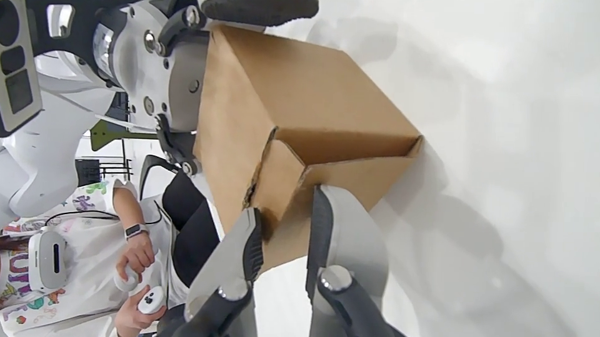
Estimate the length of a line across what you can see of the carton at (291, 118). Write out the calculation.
True size ≈ 10.9 cm
Edges: (212, 192), (353, 62)
Apparent size = √((353 − 212)² + (192 − 62)²) = 192 px
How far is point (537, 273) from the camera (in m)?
0.10
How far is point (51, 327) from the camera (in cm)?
72.8
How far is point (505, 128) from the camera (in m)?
0.11
